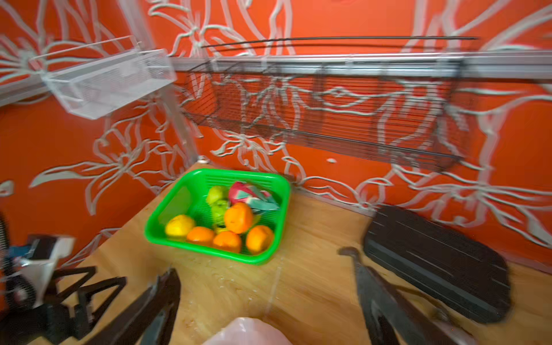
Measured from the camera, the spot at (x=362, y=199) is 59.1 cm away.
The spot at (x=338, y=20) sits 37.1 cm from the camera.
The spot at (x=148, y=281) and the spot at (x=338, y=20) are 72.2 cm apart.
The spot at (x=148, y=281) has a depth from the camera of 50.7 cm.
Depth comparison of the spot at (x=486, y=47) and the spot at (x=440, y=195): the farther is the spot at (x=440, y=195).
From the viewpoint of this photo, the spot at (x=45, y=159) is 50.3 cm away.
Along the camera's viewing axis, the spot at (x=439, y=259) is 39.5 cm out.
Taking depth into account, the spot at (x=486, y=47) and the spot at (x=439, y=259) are 36.5 cm apart.
